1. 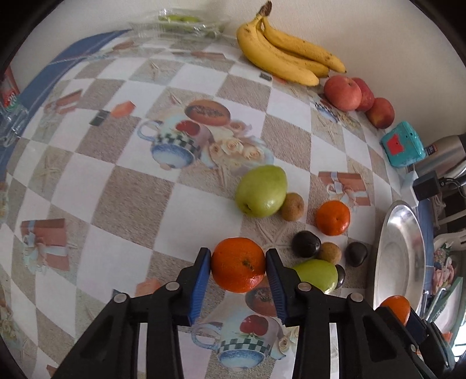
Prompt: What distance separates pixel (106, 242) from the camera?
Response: 4.8 inches.

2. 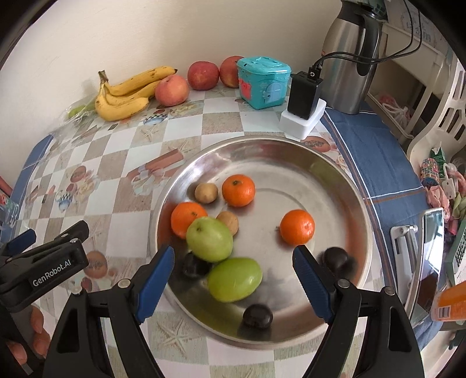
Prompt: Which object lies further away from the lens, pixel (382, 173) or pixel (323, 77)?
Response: Pixel (323, 77).

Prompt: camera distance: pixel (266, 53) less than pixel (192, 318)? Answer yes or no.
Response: No.

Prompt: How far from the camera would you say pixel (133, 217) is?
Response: 8.2 inches.

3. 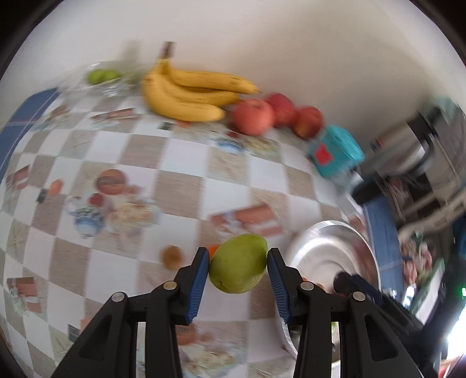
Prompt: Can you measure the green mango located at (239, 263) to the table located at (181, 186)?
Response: 6.0 inches.

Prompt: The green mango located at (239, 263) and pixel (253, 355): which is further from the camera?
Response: Pixel (253, 355).

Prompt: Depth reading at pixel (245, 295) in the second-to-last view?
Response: 5.5 inches.

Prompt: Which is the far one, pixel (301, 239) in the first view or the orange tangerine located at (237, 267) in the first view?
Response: Pixel (301, 239) in the first view.

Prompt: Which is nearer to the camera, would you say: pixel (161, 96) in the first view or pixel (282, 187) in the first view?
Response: Pixel (282, 187) in the first view.

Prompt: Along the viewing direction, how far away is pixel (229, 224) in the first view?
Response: 6.1 inches.

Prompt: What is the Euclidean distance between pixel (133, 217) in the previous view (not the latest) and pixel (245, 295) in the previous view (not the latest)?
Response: 6.7 inches.

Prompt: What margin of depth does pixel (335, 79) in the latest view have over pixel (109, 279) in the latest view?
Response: 6.0 inches.

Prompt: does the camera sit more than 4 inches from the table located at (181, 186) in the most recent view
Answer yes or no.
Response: Yes.

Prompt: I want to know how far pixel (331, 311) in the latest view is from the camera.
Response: 2.4 inches.

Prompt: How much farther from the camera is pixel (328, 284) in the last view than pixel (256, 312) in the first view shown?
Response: 4.0 inches.

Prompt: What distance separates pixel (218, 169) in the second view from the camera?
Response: 8.8 inches.

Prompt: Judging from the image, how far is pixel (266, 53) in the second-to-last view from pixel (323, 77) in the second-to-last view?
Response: 6.6 inches.

